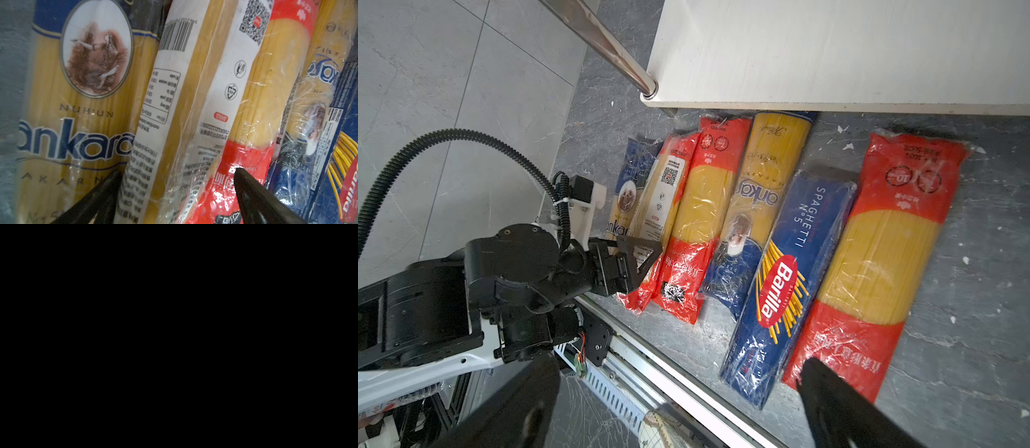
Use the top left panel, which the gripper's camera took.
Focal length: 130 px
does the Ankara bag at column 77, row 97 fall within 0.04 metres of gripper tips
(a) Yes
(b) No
(b) No
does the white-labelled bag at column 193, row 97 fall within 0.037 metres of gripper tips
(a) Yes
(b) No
(b) No
